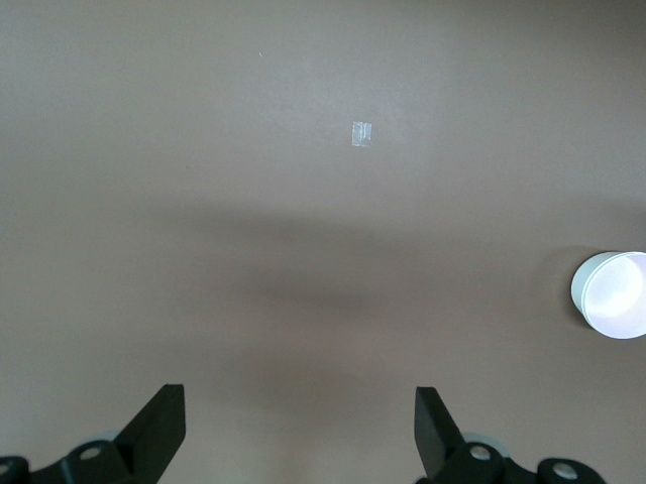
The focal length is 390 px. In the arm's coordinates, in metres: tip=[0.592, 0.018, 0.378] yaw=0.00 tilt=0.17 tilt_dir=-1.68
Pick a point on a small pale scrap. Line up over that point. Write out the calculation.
Small pale scrap: pixel (361, 130)
Going straight down, the gripper lands at: (323, 220)
Error right in the picture: about 0.053 m
Error up in the picture: about 0.119 m
Picture right, in the arm's axes = (cos(yaw), sin(yaw)) = (cos(0.00), sin(0.00)) = (1.000, 0.000)
Picture up, in the arm's axes = (-sin(yaw), cos(yaw)) = (0.000, 1.000)
Move = error right * picture right + error up * picture up = 0.053 * (1.000, 0.000) + 0.119 * (0.000, 1.000) = (0.053, 0.119) m
New position = tip + move = (0.592, 0.018) + (0.053, 0.119) = (0.645, 0.137) m
Distance to move = sqrt(0.053^2 + 0.119^2) = 0.130 m
Lined up to begin with (within 0.02 m)? 0.130 >= 0.02, so no
